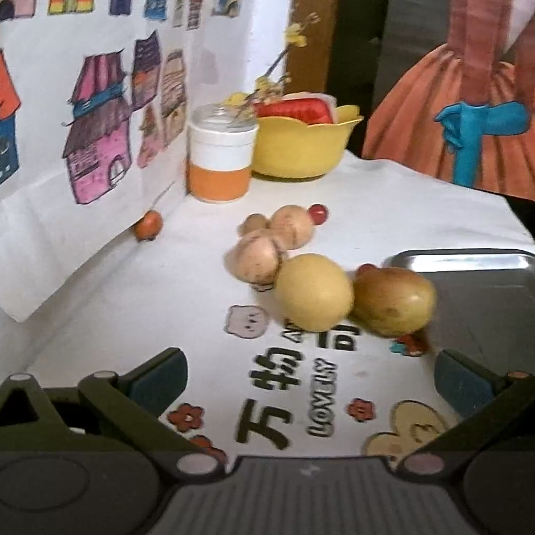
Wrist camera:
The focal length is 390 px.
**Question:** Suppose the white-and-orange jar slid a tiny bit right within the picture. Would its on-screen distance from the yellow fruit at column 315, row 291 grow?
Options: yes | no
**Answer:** no

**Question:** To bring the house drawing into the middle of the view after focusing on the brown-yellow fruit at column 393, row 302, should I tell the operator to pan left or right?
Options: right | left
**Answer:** left

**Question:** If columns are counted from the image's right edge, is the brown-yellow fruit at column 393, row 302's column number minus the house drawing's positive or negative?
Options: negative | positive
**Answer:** negative

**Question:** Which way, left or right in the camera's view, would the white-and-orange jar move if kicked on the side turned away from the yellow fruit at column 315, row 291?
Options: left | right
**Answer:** right

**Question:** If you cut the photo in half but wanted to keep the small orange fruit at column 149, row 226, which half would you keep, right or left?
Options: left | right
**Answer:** left

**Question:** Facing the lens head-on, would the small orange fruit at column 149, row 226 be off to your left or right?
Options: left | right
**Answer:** right

